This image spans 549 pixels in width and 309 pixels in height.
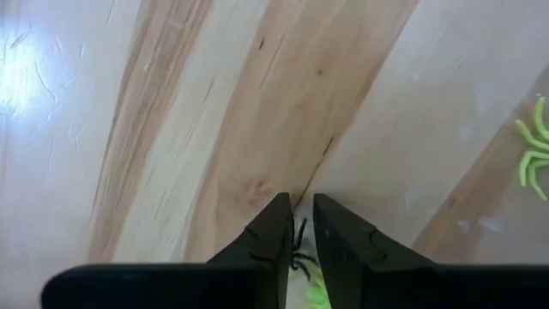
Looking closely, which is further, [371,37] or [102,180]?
[102,180]

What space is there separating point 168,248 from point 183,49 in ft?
0.289

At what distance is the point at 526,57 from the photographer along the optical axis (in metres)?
0.083

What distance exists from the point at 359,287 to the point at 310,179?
0.160ft

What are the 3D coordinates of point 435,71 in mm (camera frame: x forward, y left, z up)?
(88, -51, 27)

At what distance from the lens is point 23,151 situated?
0.127m

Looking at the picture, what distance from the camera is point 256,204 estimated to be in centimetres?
11.4

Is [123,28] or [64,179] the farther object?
[64,179]

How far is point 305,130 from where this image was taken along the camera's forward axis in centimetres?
10.1

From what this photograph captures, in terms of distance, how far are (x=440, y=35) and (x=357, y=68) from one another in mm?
26

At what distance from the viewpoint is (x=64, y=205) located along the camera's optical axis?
132mm

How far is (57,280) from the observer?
0.114ft

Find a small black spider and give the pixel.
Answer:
(296,252)

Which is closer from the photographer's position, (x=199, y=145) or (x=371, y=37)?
(x=371, y=37)

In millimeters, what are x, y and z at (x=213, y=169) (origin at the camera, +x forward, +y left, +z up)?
(113, 26, -5)

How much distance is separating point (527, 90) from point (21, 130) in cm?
19.7

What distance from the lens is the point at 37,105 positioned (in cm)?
11.9

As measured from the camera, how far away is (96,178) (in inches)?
4.89
